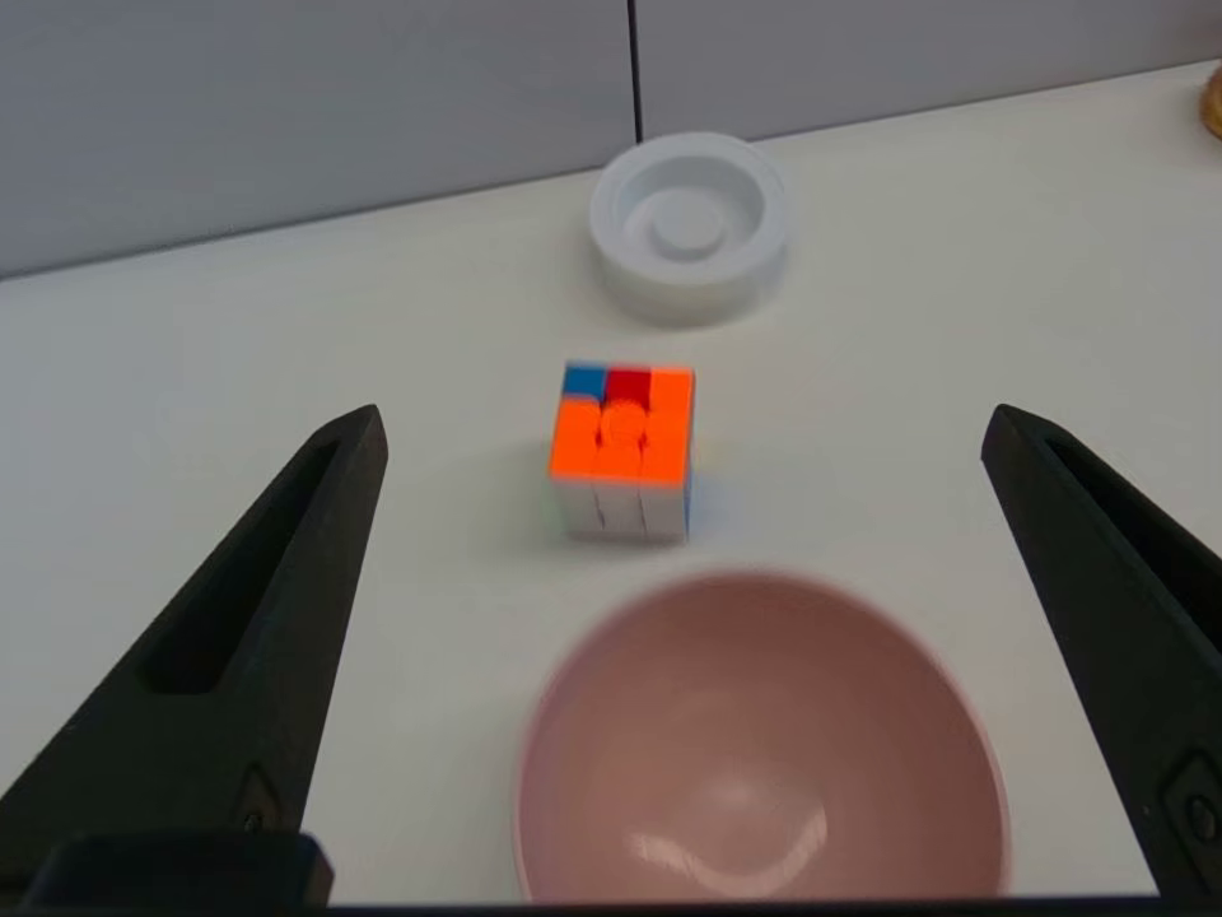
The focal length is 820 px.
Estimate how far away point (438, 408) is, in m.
0.415
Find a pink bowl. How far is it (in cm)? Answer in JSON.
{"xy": [761, 746], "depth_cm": 31.5}
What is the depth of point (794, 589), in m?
0.281
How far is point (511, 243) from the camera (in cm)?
46.8
